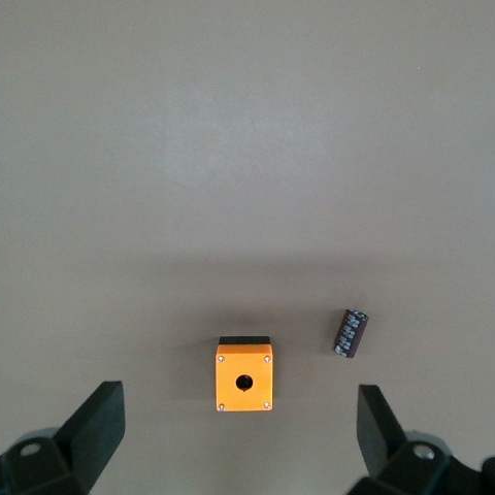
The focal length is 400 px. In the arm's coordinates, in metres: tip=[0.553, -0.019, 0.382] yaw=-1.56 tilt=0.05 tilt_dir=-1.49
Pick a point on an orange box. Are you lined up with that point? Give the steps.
Orange box: at (243, 358)
Where the gripper would land: (247, 261)
Offset right in the picture ≈ -0.006 m
Offset up in the picture ≈ -0.116 m
Picture right, in the arm's axes = (cos(yaw), sin(yaw)) = (cos(-1.56), sin(-1.56)) = (0.011, -1.000)
Picture up, in the arm's axes = (-sin(yaw), cos(yaw)) = (1.000, 0.011)
Move = offset right * picture right + offset up * picture up = -0.006 * (0.011, -1.000) + (-0.116) * (1.000, 0.011) = (-0.116, 0.005) m
New position = tip + move = (0.553, -0.019) + (-0.116, 0.005) = (0.437, -0.014) m
Distance to move = sqrt((-0.116)^2 + 0.005^2) = 0.116 m
Lined up (within 0.02 m)? 0.116 >= 0.02, so no
